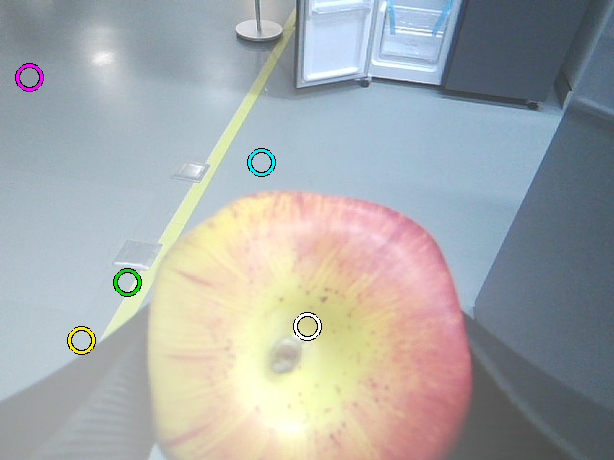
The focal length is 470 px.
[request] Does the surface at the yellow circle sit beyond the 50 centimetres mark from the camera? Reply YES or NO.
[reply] YES
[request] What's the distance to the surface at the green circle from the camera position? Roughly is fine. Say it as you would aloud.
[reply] one hundred forty-two centimetres
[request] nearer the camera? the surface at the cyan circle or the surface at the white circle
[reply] the surface at the white circle
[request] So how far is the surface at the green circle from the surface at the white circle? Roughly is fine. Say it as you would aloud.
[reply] one hundred forty-four centimetres
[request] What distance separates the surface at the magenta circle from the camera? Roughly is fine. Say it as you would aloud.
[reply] two hundred thirty-five centimetres
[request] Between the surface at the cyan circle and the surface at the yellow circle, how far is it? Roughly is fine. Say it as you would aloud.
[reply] ninety-three centimetres
